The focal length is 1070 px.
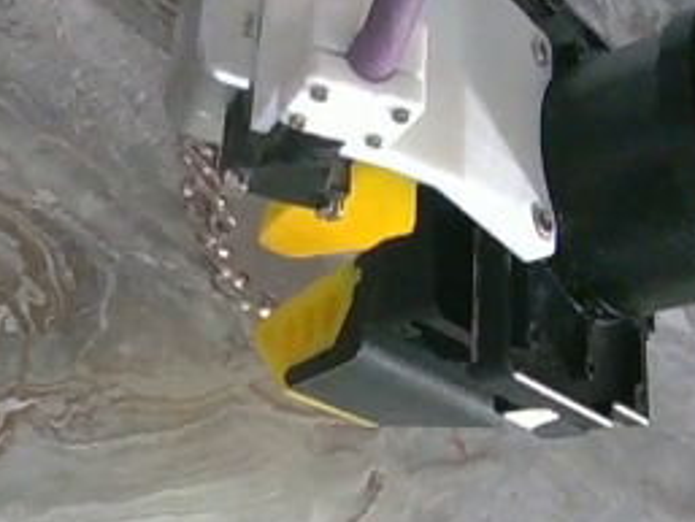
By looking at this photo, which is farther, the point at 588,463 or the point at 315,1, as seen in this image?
the point at 588,463

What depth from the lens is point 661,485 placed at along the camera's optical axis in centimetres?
43.3

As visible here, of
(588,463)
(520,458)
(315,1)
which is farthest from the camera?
(588,463)

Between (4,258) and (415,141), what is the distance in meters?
0.131

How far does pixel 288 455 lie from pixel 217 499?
0.030 meters

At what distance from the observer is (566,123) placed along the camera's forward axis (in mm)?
219

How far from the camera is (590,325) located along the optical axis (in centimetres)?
23.4

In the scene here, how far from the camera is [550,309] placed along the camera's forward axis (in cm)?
22.3

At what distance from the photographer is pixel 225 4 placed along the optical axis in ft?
0.595

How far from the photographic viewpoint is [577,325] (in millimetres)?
231

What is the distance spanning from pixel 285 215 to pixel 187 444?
6.8cm

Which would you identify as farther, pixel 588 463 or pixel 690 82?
pixel 588 463

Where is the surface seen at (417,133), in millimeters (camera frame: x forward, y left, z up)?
(192, -12, 22)

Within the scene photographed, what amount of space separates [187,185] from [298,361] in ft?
0.303

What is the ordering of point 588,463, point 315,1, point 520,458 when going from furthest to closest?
1. point 588,463
2. point 520,458
3. point 315,1

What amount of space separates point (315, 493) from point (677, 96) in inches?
6.24

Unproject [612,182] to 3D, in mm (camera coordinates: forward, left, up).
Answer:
(212, -51, 15)

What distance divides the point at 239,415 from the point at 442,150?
13.3 cm

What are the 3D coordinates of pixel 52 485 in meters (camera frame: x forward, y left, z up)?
(0.252, 0.072, -0.055)

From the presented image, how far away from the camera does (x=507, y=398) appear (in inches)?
8.74

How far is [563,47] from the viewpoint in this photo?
253mm

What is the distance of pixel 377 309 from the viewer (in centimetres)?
23.0

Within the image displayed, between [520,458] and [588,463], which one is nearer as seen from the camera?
[520,458]
